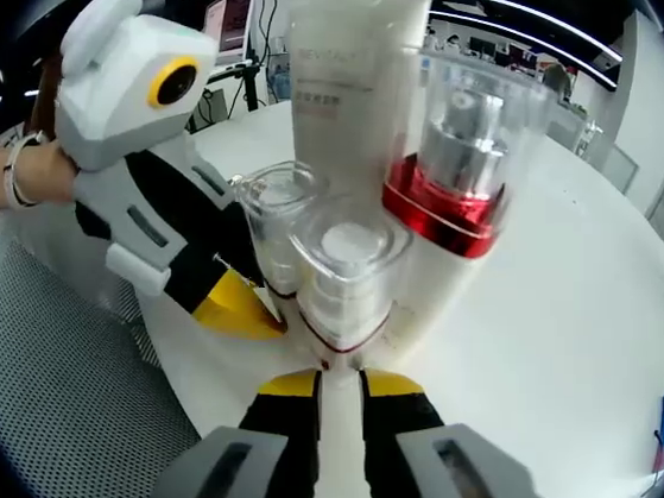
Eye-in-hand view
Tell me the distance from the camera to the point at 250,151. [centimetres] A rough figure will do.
37
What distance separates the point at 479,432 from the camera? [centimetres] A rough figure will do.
11
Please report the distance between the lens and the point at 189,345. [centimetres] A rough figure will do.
16
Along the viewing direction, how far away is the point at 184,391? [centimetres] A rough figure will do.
13
